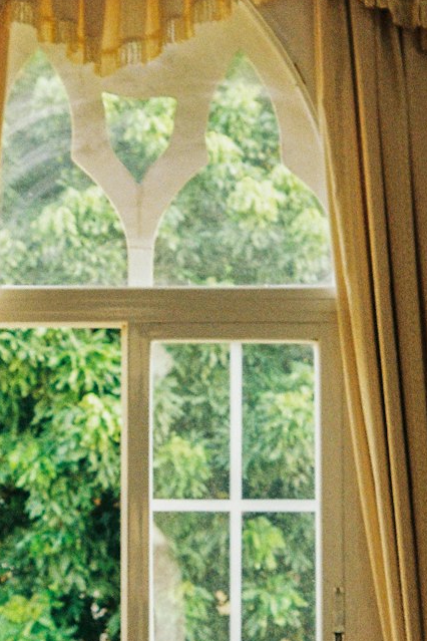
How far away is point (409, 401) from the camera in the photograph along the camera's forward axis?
9.84 ft

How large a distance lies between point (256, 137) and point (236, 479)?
854mm

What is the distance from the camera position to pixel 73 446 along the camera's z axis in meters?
3.92

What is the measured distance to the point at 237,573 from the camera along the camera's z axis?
10.1 feet

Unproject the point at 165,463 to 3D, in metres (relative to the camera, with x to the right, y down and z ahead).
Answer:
(-0.12, 0.36, 3.11)

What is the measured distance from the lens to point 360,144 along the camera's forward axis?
10.2ft

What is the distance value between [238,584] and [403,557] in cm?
42

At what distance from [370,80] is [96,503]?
5.32 feet

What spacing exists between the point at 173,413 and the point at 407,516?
24.5 inches

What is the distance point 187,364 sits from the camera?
3.14 metres

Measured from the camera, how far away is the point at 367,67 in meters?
3.11

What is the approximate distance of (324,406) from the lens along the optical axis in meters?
3.13

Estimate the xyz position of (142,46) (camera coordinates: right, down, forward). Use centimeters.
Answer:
(-17, -65, 308)

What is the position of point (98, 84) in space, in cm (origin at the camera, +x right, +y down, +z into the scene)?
(-29, -58, 319)

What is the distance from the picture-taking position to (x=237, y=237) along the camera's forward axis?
3.18 metres

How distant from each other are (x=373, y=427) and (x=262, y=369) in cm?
33

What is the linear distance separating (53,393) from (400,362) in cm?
134

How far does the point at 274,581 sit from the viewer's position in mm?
3087
